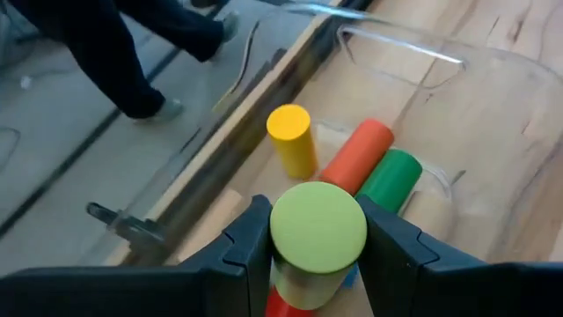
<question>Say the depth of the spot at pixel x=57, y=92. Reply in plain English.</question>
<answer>The camera is separated from the spot at pixel x=57, y=92 by 63.5 in.</answer>
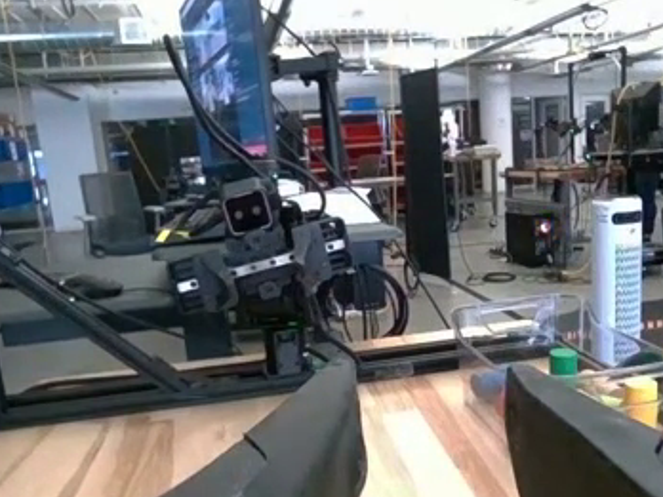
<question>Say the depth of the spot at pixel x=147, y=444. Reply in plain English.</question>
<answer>The camera is separated from the spot at pixel x=147, y=444 by 26.5 in.</answer>
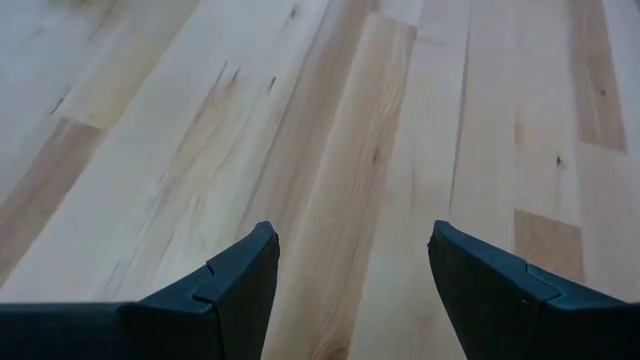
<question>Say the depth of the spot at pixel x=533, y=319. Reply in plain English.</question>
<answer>The camera is separated from the spot at pixel x=533, y=319 by 2.3 in.</answer>
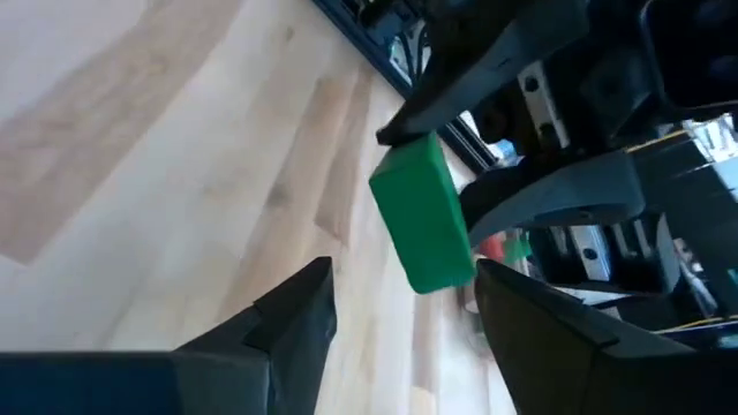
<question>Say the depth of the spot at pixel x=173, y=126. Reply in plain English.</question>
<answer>The camera is separated from the spot at pixel x=173, y=126 by 9.5 in.</answer>
